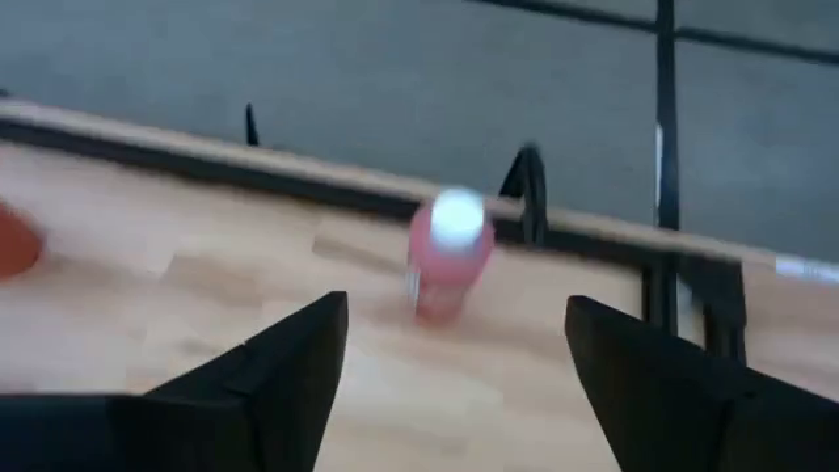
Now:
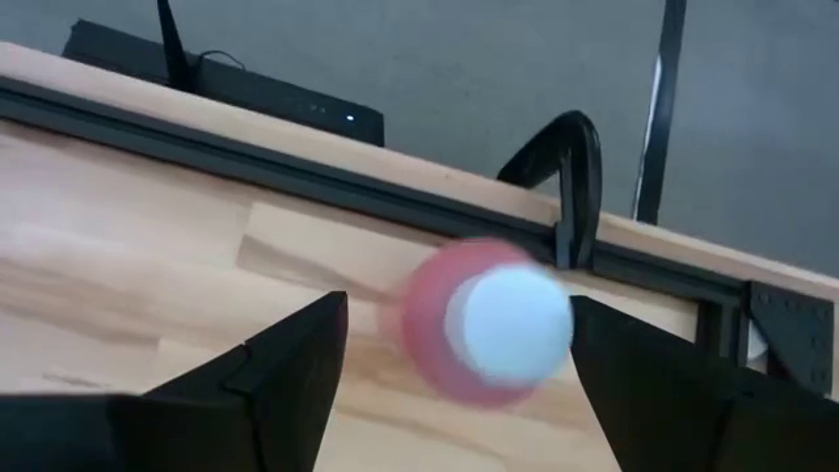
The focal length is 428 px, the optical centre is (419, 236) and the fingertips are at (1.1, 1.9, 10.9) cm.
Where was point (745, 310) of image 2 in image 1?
[671, 270]
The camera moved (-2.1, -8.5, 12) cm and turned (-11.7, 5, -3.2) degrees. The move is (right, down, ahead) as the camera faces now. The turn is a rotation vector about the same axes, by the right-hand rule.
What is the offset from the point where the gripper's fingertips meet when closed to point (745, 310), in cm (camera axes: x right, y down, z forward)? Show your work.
In image 1: (671, 270)
Lens distortion: small
With the camera's turn undone = (671, 270) rotated by (11.7, -5, 3.2) degrees = (624, 195)
Shift in x = 624 − 745 = -121 px
Pixels from centre = 624 − 419 = 205 px
Depth = (focal length × move right − pixels from centre × move ahead) / shift = (428 × (-2.1) − 205 × 12) / (-121) = (-898.8 − 2460) / (-121) = -3358.8 / (-121) = 27.8 cm
Right of the camera ≈ 21.5 cm
Down from the camera ≈ 4.8 cm
From the fingertips = (right, down, depth) − fingertips = (21.5, 4.8, 27.8) − (1.1, 1.9, 10.9) = (20.4, 2.9, 16.9) cm
Between the fingers? no
